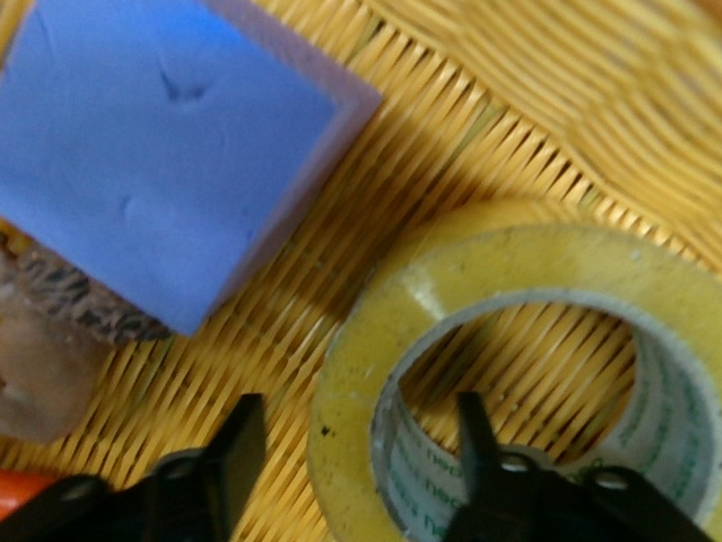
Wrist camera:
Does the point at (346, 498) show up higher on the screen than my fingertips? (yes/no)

No.

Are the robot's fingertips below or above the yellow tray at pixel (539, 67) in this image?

In the image, the robot's fingertips are below the yellow tray at pixel (539, 67).

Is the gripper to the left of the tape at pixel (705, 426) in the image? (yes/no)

yes

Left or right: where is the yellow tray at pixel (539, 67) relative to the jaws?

Right, no doubt.

